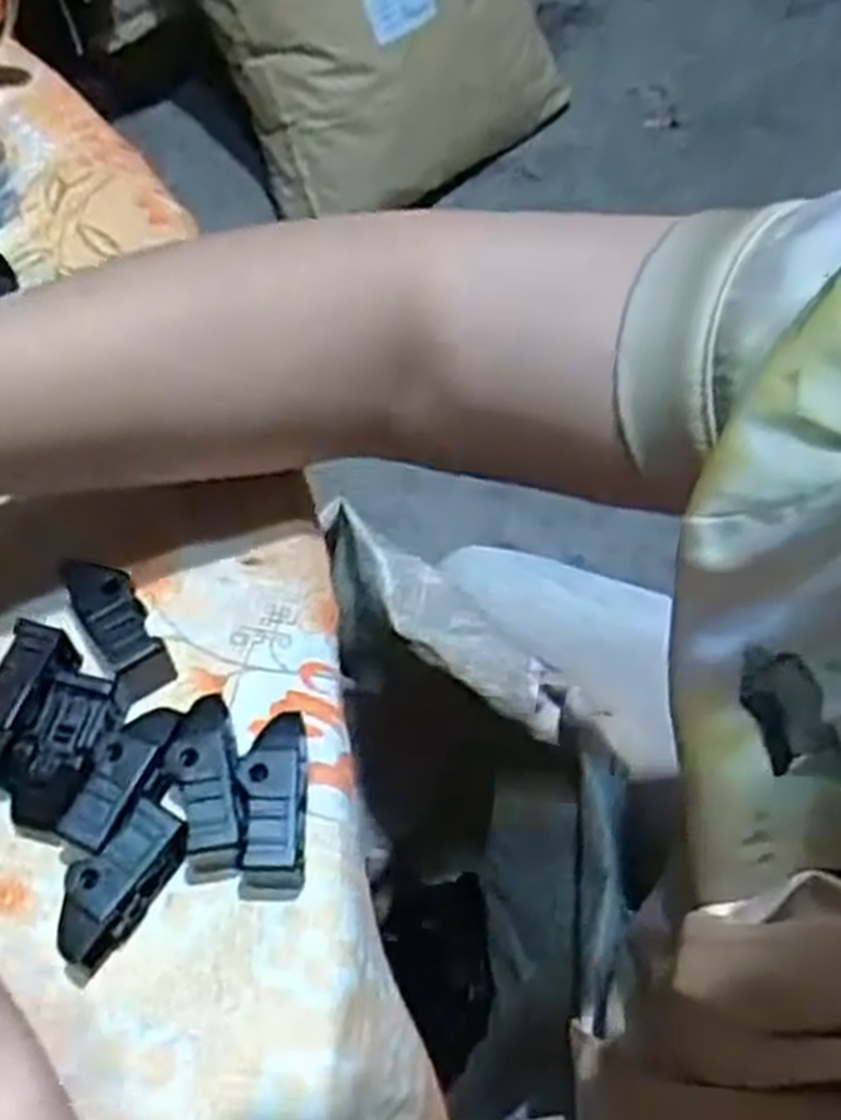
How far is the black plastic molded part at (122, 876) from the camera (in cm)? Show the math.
Edge pixels: (166, 808), (61, 954)
True size ≈ 5.1 cm
Size in pixels = √((166 - 61)² + (954 - 808)²) = 180 px
Focal length ≈ 1120 px
Distance = focal length × true size / size in pixels = 1120 × 5.1 / 180 = 31.7 cm
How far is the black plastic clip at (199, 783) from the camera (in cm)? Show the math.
Edge pixels: (199, 699), (216, 872)
True size ≈ 5.1 cm
Size in pixels = √((216 - 199)² + (872 - 699)²) = 174 px
Distance = focal length × true size / size in pixels = 1120 × 5.1 / 174 = 32.8 cm
